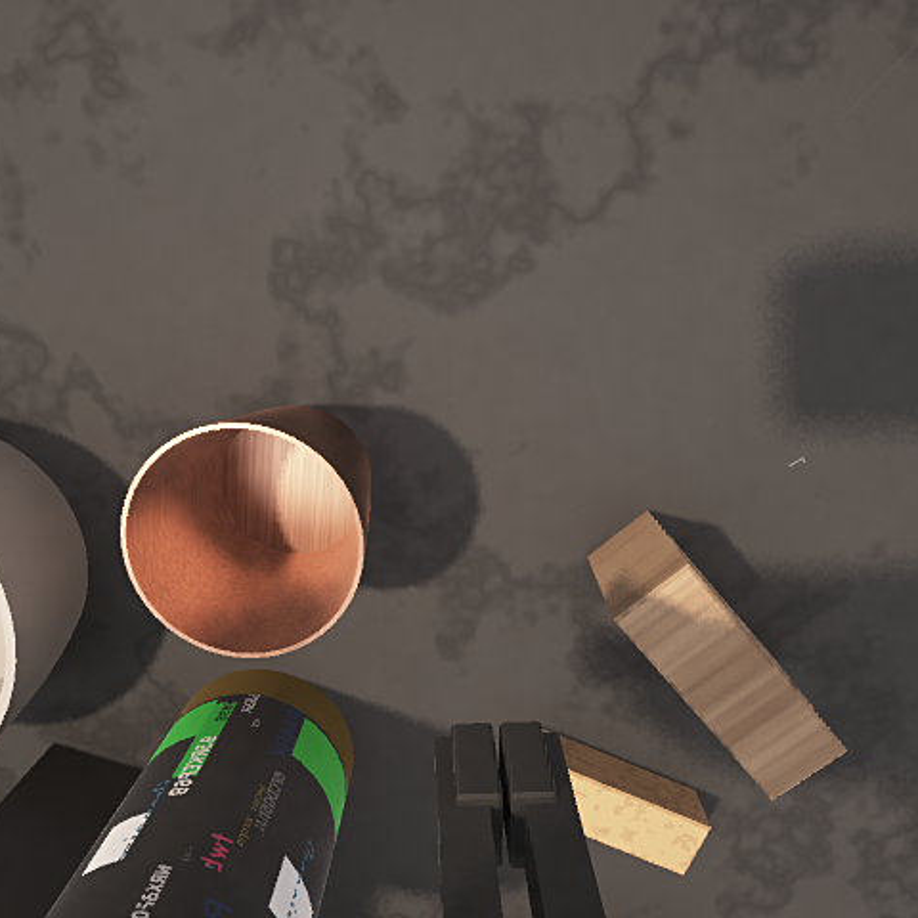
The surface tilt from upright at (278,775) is 0 deg.
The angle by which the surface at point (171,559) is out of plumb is 5 deg.
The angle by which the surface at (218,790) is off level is 90 deg.
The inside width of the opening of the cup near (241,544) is 0.050 meters.
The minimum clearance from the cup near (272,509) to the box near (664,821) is 0.079 meters.
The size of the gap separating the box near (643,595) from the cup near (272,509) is 0.059 meters.
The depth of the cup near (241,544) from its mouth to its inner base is 0.052 meters.
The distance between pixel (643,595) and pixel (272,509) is 0.101 meters.
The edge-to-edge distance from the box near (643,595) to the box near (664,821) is 0.027 meters.
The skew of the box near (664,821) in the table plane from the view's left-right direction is 23 deg.
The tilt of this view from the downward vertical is 13 deg.
